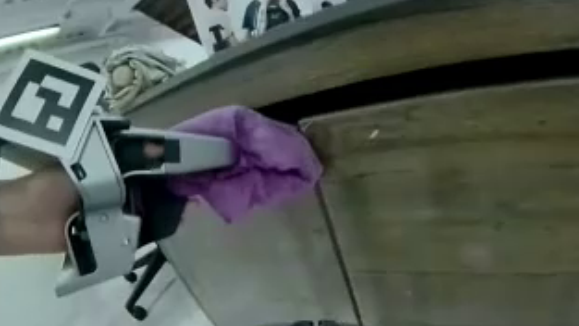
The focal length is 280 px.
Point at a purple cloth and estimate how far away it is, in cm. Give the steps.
Position in the image: (278, 169)
Edges: (219, 109), (256, 206)
Size in pixels = √((256 − 219)² + (206 − 109)²) = 104 px
Physical size ≈ 9.8 cm
Distance = focal length × physical size / size in pixels = 280 × 9.8 / 104 = 26.4 cm
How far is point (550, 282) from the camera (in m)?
0.247
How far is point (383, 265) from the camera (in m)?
0.327
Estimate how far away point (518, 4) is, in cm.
15.4
